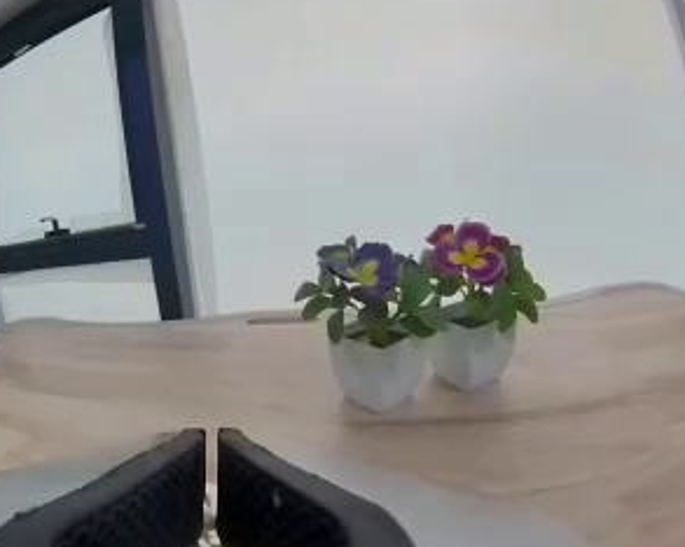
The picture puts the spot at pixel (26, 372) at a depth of 35.5 centimetres.
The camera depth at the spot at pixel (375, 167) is 90.8 centimetres.
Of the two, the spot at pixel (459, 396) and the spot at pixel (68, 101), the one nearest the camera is the spot at pixel (459, 396).
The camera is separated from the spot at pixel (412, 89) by 86.7 centimetres.
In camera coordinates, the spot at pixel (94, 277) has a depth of 91.8 centimetres.
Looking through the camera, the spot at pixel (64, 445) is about 23.0 centimetres away.
